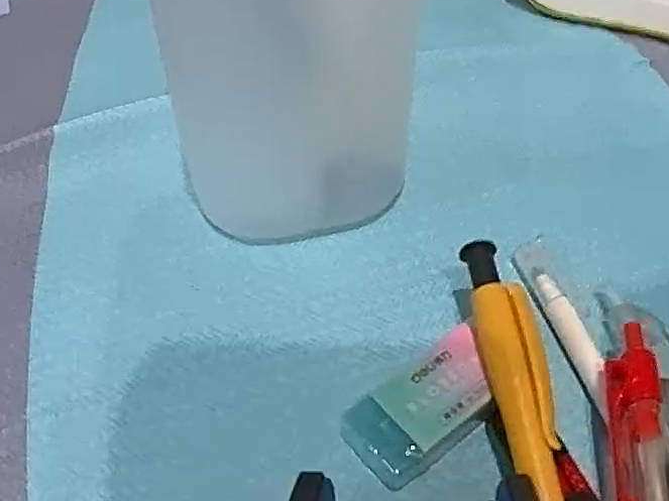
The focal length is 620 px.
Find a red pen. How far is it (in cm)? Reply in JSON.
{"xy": [633, 405], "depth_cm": 13.7}
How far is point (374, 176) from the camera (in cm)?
16.8
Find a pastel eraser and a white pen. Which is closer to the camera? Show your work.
Pastel eraser: at (420, 408), depth: about 13.7 cm
White pen: at (572, 335), depth: about 16.0 cm
Compare the depths: 13.7 < 16.0
Answer: pastel eraser
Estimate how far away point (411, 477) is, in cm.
13.7
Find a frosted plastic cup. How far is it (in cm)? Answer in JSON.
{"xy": [291, 61], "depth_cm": 12.6}
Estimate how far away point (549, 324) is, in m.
0.166
